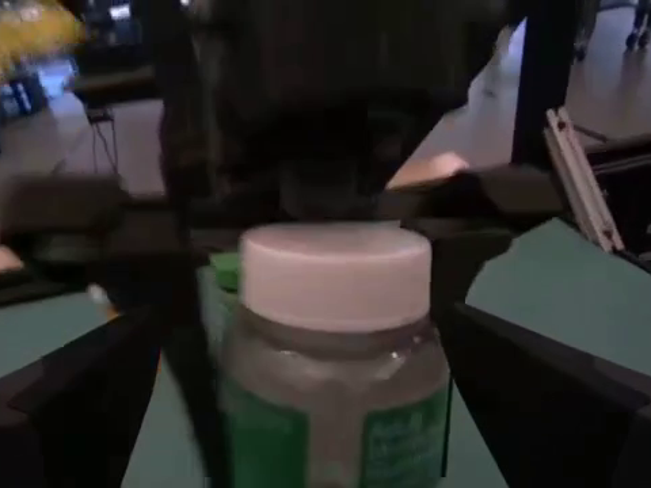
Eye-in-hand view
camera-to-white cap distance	9.8 centimeters.
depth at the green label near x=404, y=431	10.2 centimeters.
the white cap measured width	4.5 centimeters.
